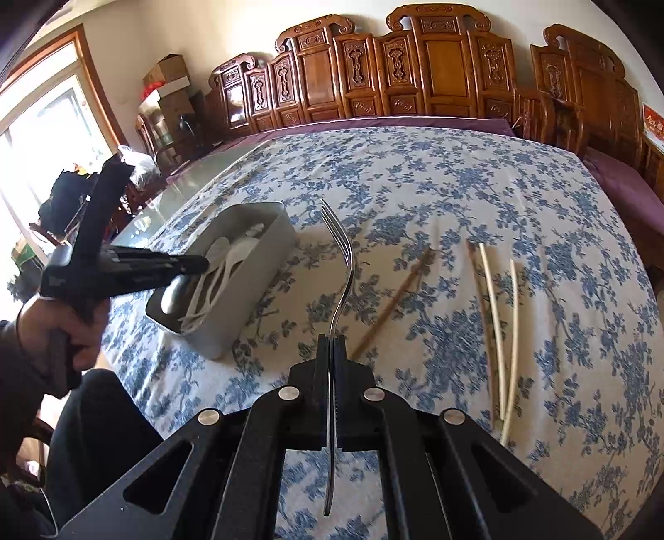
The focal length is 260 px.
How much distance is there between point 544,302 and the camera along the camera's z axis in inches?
7.52

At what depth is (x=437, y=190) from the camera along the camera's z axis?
34.7 centimetres

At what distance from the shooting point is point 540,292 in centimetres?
19.9

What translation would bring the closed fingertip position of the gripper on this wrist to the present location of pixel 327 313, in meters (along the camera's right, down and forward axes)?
(-0.004, -0.004, 0.125)

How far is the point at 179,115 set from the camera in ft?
4.767

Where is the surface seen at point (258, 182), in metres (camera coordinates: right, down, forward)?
(-0.165, -0.224, 0.537)

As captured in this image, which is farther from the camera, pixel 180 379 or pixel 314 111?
pixel 314 111

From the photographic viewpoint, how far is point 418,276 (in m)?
0.256

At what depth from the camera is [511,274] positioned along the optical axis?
8.77 inches

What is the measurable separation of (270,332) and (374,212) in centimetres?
21.4

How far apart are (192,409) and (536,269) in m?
0.399

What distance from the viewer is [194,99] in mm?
1519

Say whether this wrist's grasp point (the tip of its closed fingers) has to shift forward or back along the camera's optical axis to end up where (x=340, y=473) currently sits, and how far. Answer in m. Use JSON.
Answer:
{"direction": "forward", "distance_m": 0.022}

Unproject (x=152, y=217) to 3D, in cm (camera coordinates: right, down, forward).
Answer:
(-55.8, -19.5, 64.0)

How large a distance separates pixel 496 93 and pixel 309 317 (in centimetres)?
130.1

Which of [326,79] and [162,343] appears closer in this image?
[162,343]

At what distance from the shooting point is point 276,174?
0.539 m

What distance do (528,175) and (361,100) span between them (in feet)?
3.630

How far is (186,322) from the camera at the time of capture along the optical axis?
28.1cm

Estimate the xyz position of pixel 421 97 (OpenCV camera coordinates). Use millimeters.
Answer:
(446, -896, 963)

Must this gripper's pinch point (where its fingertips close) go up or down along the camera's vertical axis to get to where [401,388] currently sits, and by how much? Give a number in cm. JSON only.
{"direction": "down", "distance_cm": 5.0}

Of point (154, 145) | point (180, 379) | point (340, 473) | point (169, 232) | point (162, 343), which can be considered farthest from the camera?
point (154, 145)

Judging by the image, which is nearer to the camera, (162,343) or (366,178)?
(162,343)

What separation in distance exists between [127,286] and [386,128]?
0.683 m

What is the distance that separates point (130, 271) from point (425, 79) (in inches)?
53.57

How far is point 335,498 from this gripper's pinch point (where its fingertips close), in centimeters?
12.4

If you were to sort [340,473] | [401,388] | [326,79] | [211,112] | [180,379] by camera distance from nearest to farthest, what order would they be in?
[340,473] → [401,388] → [180,379] → [326,79] → [211,112]
